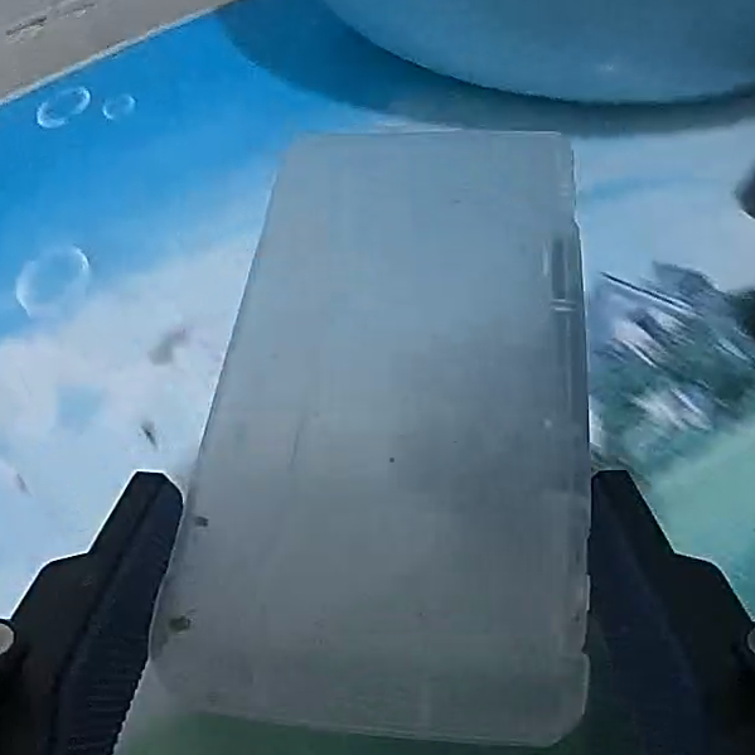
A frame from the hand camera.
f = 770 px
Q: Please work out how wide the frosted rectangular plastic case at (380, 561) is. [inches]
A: 2.3 in
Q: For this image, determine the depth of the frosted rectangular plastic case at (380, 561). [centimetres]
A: 10.1 cm
